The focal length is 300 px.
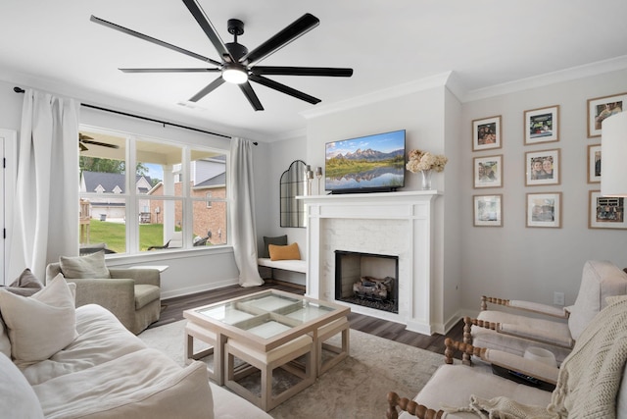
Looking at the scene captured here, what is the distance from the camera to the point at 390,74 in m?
3.11

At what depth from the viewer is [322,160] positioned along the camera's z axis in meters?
4.17

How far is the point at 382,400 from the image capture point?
6.55ft

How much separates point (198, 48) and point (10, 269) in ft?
9.79

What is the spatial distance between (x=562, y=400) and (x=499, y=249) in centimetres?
256

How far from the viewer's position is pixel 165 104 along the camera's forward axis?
4.02 meters

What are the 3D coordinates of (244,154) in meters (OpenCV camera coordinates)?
(-1.20, -0.95, 5.23)

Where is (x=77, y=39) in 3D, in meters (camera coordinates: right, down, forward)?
(-1.97, -1.42, 2.51)

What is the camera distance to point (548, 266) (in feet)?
10.2

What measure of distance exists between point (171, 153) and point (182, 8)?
285 cm

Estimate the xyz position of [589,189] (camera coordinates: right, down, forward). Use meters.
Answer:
(2.65, -0.19, 2.90)

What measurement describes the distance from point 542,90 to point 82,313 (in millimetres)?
4554

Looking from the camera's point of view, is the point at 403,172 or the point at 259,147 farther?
the point at 259,147

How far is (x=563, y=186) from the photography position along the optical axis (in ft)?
9.92

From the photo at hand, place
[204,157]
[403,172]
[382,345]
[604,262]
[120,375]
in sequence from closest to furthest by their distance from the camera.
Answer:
1. [120,375]
2. [604,262]
3. [382,345]
4. [403,172]
5. [204,157]

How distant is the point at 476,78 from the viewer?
3174 millimetres

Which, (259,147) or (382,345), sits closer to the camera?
(382,345)

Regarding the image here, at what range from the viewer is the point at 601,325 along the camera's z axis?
1.09m

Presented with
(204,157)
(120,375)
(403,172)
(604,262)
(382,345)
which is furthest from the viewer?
(204,157)

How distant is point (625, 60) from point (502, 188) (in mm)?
1475

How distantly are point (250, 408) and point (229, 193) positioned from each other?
4.37m

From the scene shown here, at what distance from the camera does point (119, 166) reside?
406 centimetres

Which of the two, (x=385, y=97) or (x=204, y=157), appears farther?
(x=204, y=157)
